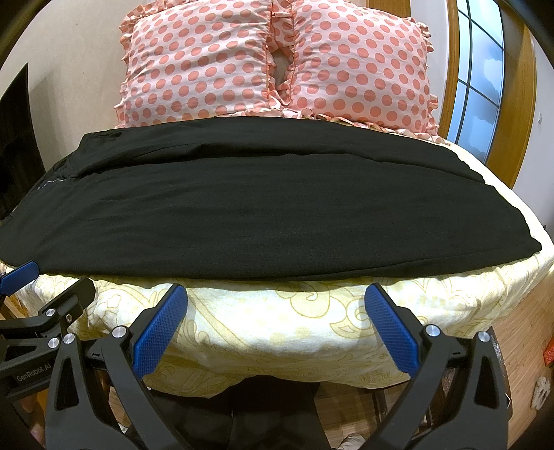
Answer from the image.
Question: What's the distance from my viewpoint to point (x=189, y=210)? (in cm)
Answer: 14.8 cm from the camera.

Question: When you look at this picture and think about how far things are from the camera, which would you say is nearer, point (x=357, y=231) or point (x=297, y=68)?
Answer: The nearer one is point (x=357, y=231).

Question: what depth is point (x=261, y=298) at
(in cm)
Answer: Looks like 11.1 cm.

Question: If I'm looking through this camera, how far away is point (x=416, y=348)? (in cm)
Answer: 5.8 cm from the camera.

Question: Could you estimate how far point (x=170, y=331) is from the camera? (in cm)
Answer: The depth is 8.5 cm.

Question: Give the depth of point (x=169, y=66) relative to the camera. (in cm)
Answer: That's 36.9 cm.

